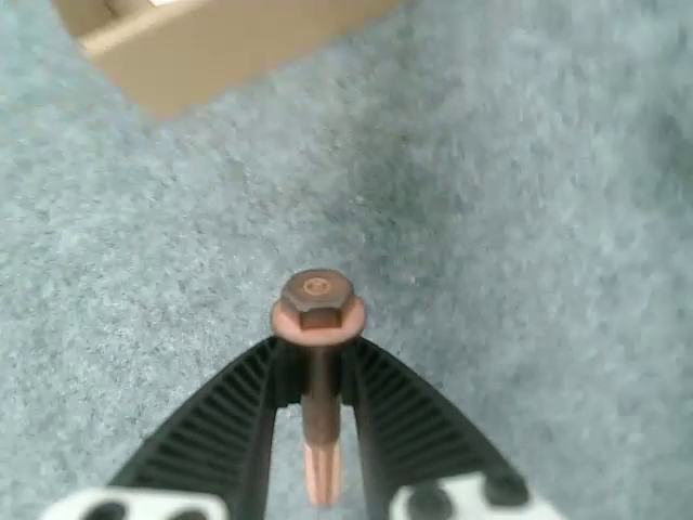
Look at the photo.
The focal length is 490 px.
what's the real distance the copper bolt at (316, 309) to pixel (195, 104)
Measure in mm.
Looks like 141 mm.

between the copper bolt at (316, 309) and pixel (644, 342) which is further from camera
Pixel (644, 342).

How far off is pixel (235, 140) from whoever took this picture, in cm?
It's roughly 21.6 cm from the lens.

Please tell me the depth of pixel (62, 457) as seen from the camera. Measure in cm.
21.4 cm.

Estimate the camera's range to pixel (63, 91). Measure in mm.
Roughly 211 mm.

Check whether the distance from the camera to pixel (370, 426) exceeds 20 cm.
no

